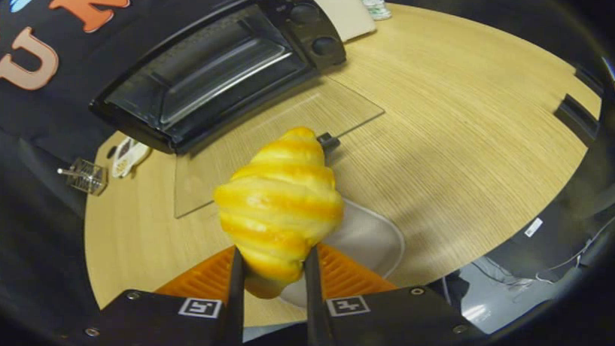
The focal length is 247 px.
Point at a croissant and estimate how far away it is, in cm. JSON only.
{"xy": [280, 205], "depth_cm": 11.7}
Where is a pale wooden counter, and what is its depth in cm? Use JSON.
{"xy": [465, 131], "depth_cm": 20.1}
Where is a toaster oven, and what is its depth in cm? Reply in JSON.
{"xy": [220, 67], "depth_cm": 38.4}
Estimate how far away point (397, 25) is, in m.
0.352
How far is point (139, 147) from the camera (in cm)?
51.0
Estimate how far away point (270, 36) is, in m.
0.328
